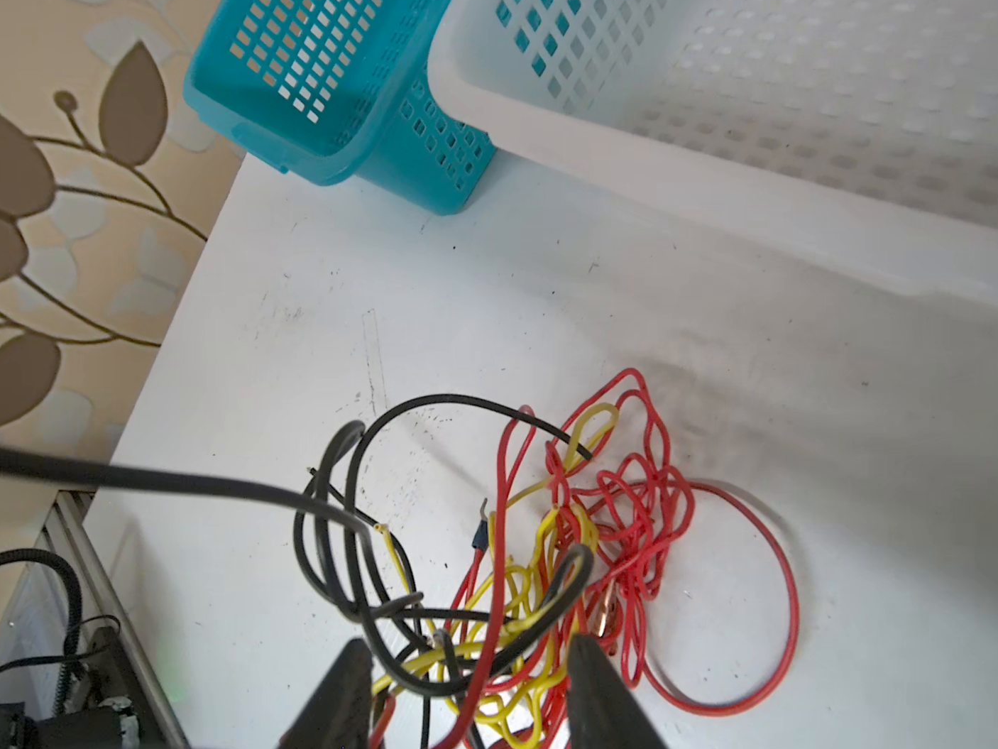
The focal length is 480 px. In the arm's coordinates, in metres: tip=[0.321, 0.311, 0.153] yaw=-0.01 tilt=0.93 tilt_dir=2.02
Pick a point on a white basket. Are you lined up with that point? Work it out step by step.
White basket: pixel (885, 124)
Going straight down, the gripper lands at: (628, 610)
Gap right in the image ≈ 0.127 m
Gap up in the image ≈ 0.178 m
Image right, in the arm's axes = (cos(yaw), sin(yaw)) = (cos(-0.01), sin(-0.01)) = (1.000, -0.010)
Image up, in the arm's axes = (-sin(yaw), cos(yaw)) = (0.010, 1.000)
Move = gap right × image right + gap up × image up = 0.127 × (1.000, -0.010) + 0.178 × (0.010, 1.000) = (0.129, 0.177) m
Target = tip + move = (0.321, 0.311) + (0.129, 0.177) = (0.450, 0.488) m
Length of the move = √(0.129² + 0.177²) = 0.219 m
Lined up (within 0.02 m)? 0.219 ≥ 0.02, so no
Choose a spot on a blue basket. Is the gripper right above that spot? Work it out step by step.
Blue basket: pixel (307, 77)
Going straight down, the gripper lands at: (628, 610)
Gap right in the image ≈ -0.211 m
Gap up in the image ≈ 0.385 m
Image right, in the arm's axes = (cos(yaw), sin(yaw)) = (cos(-0.01), sin(-0.01)) = (1.000, -0.010)
Image up, in the arm's axes = (-sin(yaw), cos(yaw)) = (0.010, 1.000)
Move = gap right × image right + gap up × image up = -0.211 × (1.000, -0.010) + 0.385 × (0.010, 1.000) = (-0.207, 0.387) m
Target = tip + move = (0.321, 0.311) + (-0.207, 0.387) = (0.114, 0.698) m
Length of the move = √((-0.207)² + 0.387²) = 0.439 m
Lined up (within 0.02 m)? 0.439 ≥ 0.02, so no
